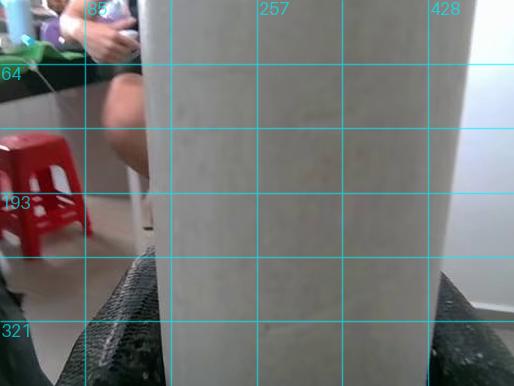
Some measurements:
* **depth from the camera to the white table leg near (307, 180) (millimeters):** 52
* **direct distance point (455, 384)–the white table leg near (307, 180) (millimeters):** 35
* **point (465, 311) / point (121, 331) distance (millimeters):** 53
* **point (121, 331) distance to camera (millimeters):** 61
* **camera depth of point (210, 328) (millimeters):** 53
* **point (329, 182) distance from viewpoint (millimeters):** 52
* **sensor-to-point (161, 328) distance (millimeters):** 60
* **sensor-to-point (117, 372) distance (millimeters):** 57
